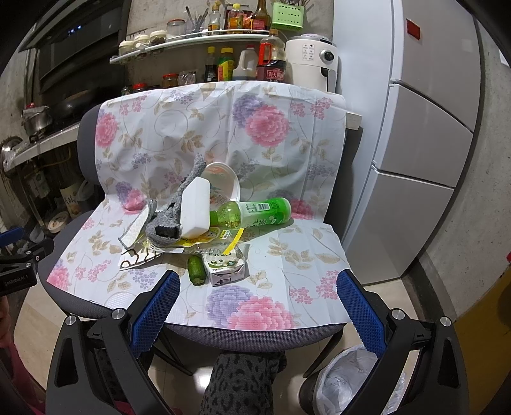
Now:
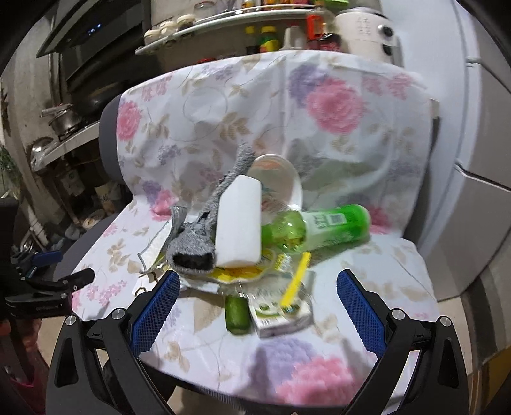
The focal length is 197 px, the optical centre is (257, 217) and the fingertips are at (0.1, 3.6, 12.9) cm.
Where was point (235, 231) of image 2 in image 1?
[194, 212]
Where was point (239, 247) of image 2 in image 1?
[196, 222]
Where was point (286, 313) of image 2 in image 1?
[228, 265]
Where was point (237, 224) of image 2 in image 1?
[195, 208]
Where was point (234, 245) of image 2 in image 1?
[194, 221]
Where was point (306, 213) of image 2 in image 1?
[241, 203]
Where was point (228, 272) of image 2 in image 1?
[189, 241]
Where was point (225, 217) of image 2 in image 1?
[187, 204]
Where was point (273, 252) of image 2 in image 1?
[218, 229]
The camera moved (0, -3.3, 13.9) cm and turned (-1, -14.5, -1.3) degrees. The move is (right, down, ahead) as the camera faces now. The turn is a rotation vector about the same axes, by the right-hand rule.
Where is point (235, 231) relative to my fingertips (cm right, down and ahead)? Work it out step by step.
In image 1: (194, 212)
Lens distortion: small
Without the rotation = (194, 212) rotated by (1, 14.5, 1.3) degrees = (246, 208)
Disparity in y = 208 − 231 = -23 px
Pixels from centre = 208 − 217 = -9 px
Depth = (focal length × move down − pixels from centre × move ahead) ÷ disparity = (197 × (-3.3) − (-9) × 13.9) ÷ (-23) = (-650.1 − (-125.1)) ÷ (-23) = -525 ÷ (-23) = 22.8 cm
Right of the camera = (x − centre x) × depth ÷ focal length = (235 − 257) × 22.8 ÷ 197 = -2.5 cm
Down from the camera = (y − centre y) × depth ÷ focal length = (231 − 217) × 22.8 ÷ 197 = 1.6 cm
From the fingertips = (right, down, depth) − fingertips = (-2.5, 1.6, 22.8) − (0.1, 3.6, 12.9) = (-2.6, -2.0, 9.9) cm
Is that point where the fingertips would close? no
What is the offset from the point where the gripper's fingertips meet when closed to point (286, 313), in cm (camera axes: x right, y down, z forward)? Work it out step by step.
In image 1: (228, 265)
Lens distortion: too large to triangulate
Depth ≈ 21.2 cm
Right of the camera ≈ 3.4 cm
Down from the camera ≈ 11.5 cm
From the fingertips = (right, down, depth) − fingertips = (3.4, 11.5, 21.2) − (0.1, 3.6, 12.9) = (3.3, 7.9, 8.3) cm
Is that point where the fingertips would close? no
